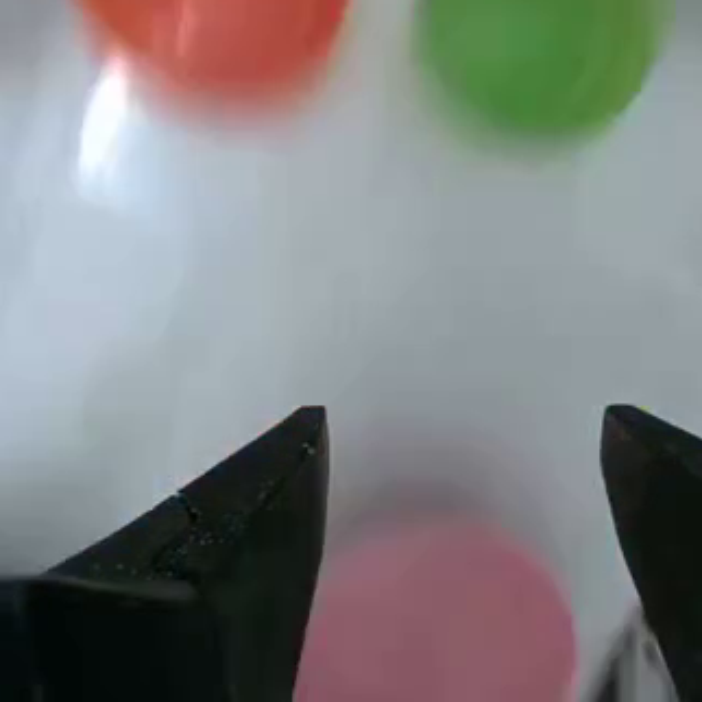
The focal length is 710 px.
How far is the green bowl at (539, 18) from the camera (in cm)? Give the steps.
True size ~ 11.6 cm
Edge pixels: (419, 26), (659, 26)
Apparent size = 659 - 419 = 240 px
Distance from the camera = focal length * true size / apparent size = 710 * 11.6 / 240 = 34.3 cm
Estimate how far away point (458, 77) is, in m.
0.352
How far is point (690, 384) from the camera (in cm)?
42.1
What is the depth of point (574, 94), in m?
0.359
